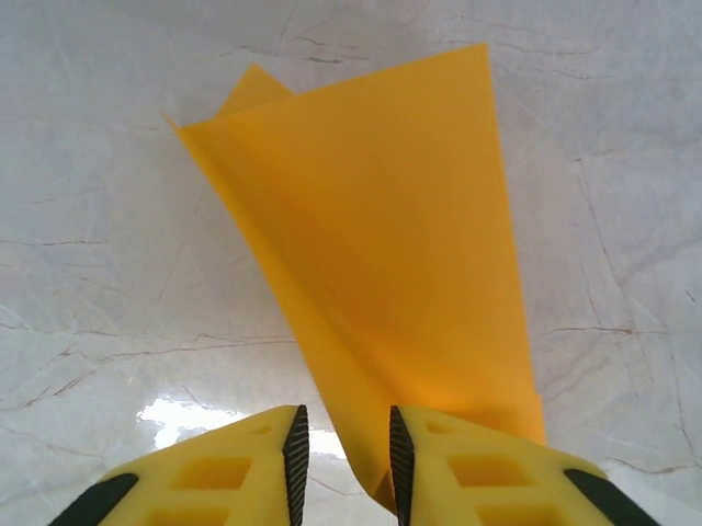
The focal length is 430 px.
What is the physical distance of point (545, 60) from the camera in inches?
4.85

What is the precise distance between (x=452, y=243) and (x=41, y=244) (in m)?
0.116

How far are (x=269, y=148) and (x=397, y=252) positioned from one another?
0.153 feet

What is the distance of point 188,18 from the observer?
113 mm

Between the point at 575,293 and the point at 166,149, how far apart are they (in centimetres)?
12.9

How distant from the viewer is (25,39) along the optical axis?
11.0 centimetres

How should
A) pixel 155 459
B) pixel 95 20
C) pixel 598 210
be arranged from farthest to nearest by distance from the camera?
pixel 598 210 > pixel 95 20 > pixel 155 459

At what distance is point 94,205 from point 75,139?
0.018m

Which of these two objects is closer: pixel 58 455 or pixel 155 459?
pixel 155 459

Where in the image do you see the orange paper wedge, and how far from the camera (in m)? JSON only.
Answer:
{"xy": [385, 252], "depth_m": 0.125}

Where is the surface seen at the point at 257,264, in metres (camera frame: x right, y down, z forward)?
(-0.025, 0.000, 0.124)

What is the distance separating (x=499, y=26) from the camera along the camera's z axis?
12.1 cm

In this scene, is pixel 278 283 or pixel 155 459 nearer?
pixel 155 459

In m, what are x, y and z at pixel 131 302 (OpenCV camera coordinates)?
(-0.061, 0.011, 0.122)

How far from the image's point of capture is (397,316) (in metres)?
0.128

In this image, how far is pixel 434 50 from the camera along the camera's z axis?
0.120m

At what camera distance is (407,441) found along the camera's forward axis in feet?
0.240

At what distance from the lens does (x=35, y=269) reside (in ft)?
0.389
